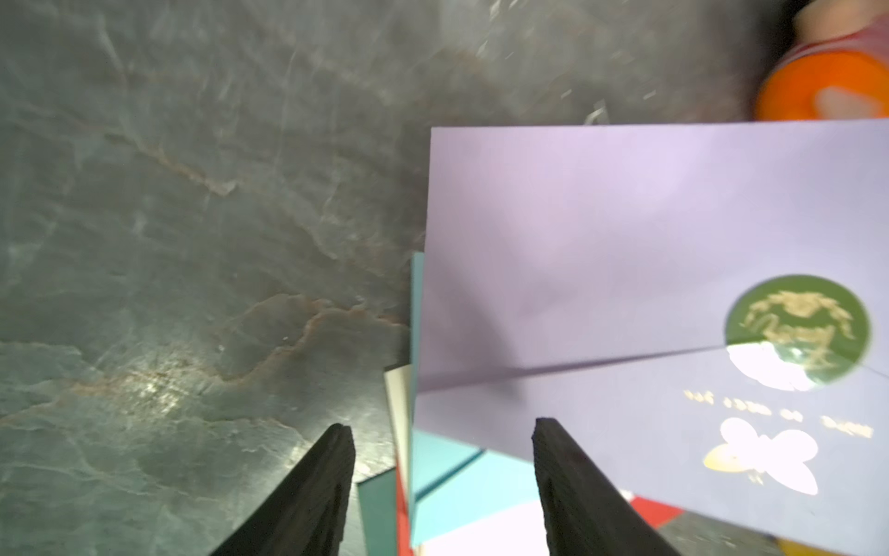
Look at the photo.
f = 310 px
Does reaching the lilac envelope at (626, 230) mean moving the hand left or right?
right

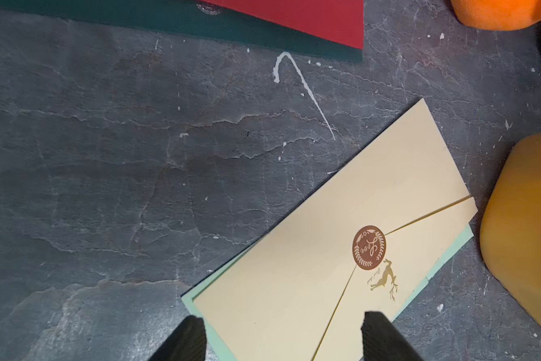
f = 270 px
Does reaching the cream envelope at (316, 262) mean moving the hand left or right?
right

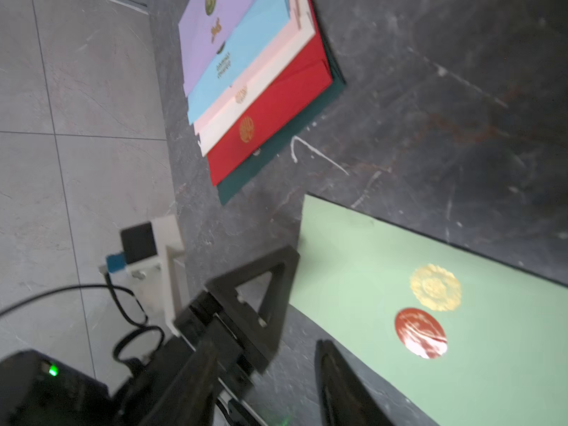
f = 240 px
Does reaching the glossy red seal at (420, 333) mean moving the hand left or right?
right

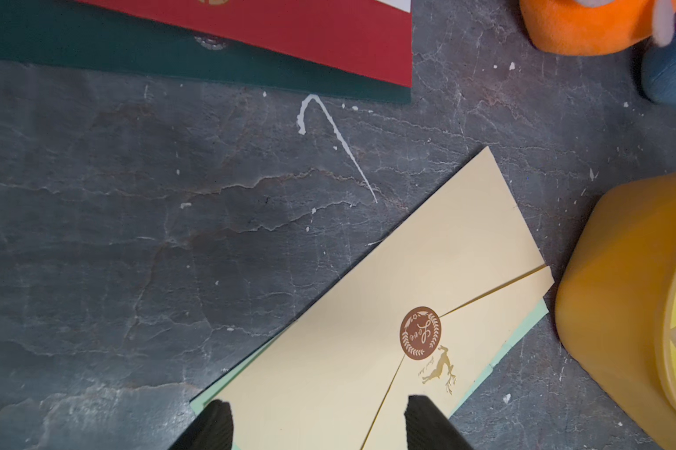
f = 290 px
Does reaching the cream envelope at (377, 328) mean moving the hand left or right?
right

